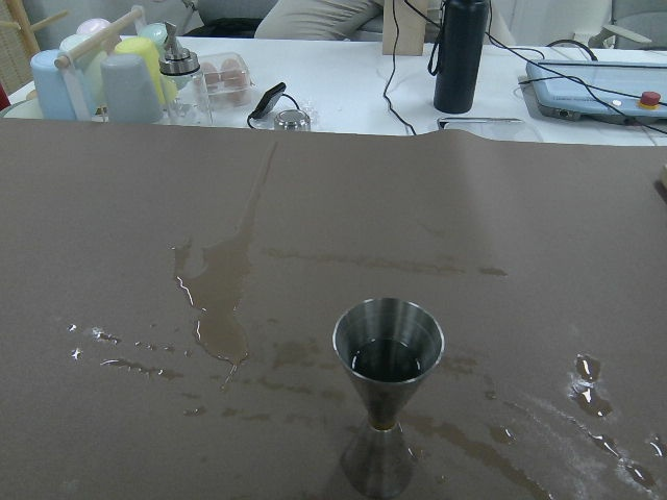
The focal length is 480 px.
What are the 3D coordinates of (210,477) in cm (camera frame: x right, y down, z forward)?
(-7.2, 13.0, 27.9)

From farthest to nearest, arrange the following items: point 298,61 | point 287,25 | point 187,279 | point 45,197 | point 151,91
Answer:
point 287,25 > point 298,61 > point 151,91 > point 45,197 > point 187,279

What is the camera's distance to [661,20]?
1.77m

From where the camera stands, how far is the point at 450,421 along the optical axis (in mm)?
305

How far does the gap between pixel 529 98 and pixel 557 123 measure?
0.357 feet

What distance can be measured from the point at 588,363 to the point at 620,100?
68.6 centimetres

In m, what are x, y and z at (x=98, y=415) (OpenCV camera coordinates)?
(-0.151, 0.104, 0.310)

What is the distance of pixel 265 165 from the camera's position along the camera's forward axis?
0.55 metres

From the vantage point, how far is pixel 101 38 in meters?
0.69

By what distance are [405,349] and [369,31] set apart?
135.2 cm

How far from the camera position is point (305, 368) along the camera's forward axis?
1.106 ft

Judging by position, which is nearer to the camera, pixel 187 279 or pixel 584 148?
pixel 187 279

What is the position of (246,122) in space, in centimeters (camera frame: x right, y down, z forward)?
(-15.6, -23.2, 86.0)

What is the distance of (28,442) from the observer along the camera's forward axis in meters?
0.30

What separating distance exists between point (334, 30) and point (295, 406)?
1.24 metres

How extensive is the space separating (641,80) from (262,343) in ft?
3.01

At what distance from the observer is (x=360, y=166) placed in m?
0.54

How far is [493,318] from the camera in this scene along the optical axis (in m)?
0.37

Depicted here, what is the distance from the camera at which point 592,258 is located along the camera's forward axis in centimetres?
42.0

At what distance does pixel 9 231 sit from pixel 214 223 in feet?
0.63

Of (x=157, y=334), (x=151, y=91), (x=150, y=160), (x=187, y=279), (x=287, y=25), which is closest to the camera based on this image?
(x=157, y=334)

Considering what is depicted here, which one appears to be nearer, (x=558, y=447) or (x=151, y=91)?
(x=558, y=447)
